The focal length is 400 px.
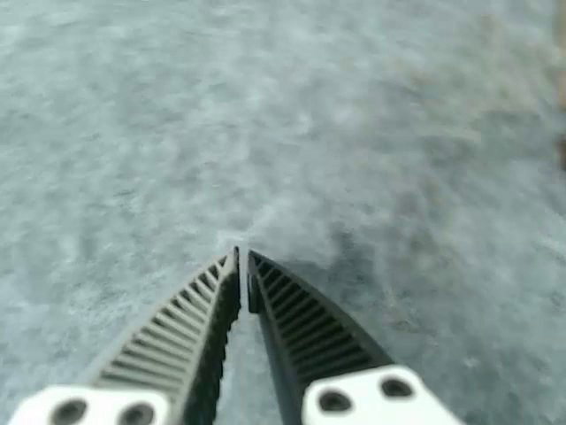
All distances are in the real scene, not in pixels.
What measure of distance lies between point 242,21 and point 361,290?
11.7 cm

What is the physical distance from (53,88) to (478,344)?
7.42 inches

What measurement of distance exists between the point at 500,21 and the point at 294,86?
0.084m

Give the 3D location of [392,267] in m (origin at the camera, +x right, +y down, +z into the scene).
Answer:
(0.038, 0.018, 0.140)

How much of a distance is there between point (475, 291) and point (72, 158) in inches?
6.19

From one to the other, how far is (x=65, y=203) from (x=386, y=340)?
12.9cm

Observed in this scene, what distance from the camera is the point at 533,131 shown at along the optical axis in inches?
5.74

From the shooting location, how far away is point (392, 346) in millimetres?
135

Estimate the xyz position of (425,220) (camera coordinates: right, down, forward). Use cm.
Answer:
(5.1, 0.2, 14.2)

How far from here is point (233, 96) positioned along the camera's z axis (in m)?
0.157

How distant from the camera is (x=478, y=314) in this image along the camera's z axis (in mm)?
135

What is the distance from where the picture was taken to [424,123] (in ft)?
0.489

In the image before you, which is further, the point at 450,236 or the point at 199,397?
the point at 450,236

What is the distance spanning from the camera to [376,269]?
0.140 meters

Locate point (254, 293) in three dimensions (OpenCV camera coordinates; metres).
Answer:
(-0.008, 0.023, 0.118)

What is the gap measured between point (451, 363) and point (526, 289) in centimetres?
3.6

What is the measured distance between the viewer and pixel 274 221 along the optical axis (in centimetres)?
14.6

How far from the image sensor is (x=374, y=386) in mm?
74

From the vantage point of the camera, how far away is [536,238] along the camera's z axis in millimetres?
139

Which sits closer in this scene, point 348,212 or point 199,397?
point 199,397

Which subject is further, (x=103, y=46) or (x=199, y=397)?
(x=103, y=46)
